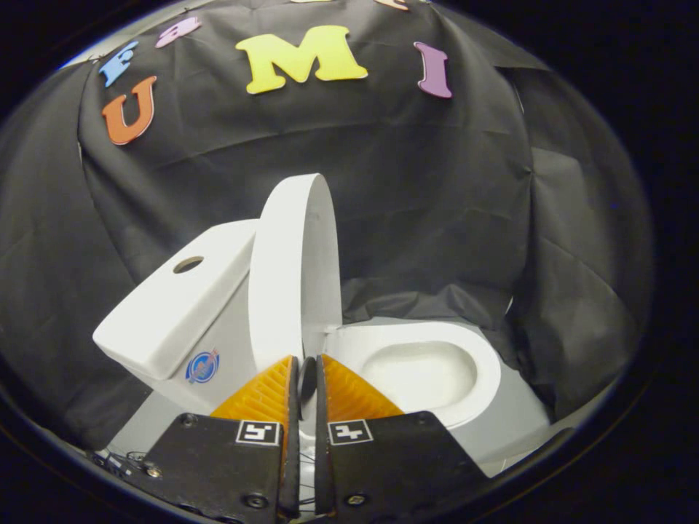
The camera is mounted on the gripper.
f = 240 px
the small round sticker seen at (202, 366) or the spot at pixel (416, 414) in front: The spot at pixel (416, 414)
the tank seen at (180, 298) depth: 19.1 centimeters
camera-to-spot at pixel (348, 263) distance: 108.2 centimeters
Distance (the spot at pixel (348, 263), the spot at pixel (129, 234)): 112.8 centimeters
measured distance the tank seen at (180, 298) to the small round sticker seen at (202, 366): 8.5 centimeters
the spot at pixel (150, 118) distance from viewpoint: 48.3 centimeters
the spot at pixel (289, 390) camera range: 9.3 centimeters
